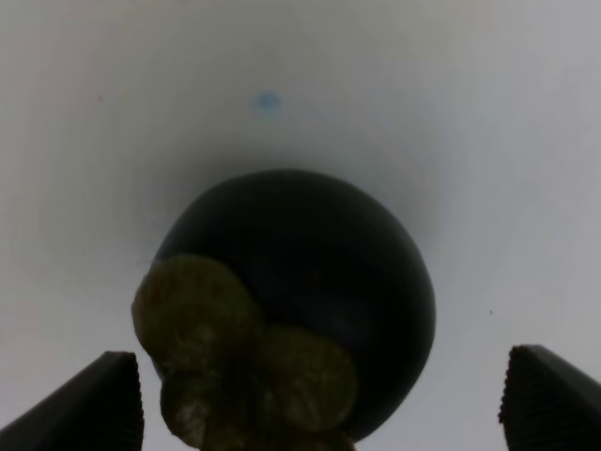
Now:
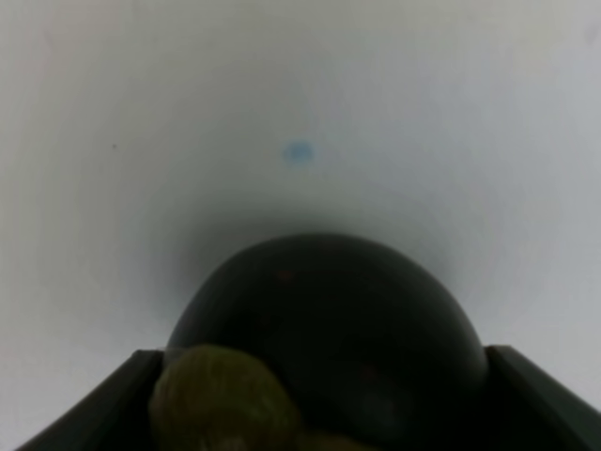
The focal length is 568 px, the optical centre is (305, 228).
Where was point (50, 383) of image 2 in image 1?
[58, 327]
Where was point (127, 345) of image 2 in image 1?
[127, 291]
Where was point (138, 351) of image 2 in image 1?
on the gripper
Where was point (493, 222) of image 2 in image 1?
[457, 174]
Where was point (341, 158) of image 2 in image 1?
[318, 116]
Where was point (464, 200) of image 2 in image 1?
[430, 154]
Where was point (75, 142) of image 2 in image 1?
[77, 103]
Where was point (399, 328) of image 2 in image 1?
[364, 256]
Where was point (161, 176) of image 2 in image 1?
[155, 134]
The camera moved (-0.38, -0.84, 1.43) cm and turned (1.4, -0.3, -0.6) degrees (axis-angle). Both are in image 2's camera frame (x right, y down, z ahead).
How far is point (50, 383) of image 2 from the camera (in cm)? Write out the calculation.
In image 1: (58, 327)
Lens distortion: small
Without the rotation = (58, 327) rotated by (-1.4, 0.3, 0.6) degrees = (59, 339)
Shift in y = 339 - 383 = -44 px
Pixels from centre = 339 - 228 = 111 px
Depth = (focal length * move down - pixels from centre * move ahead) / shift = (568 * (-0.84) - 111 * 1.43) / (-44) = (-477.12 - 158.73) / (-44) = -635.85 / (-44) = 14.5 cm
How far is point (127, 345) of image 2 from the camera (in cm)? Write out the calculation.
In image 1: (127, 291)
Lens distortion: small
Without the rotation = (127, 291) rotated by (-1.4, 0.3, 0.6) degrees = (129, 303)
Shift in y = 303 - 345 = -42 px
Pixels from centre = 303 - 228 = 75 px
Depth = (focal length * move down - pixels from centre * move ahead) / shift = (568 * (-0.84) - 75 * 1.43) / (-42) = (-477.12 - 107.25) / (-42) = -584.37 / (-42) = 13.9 cm
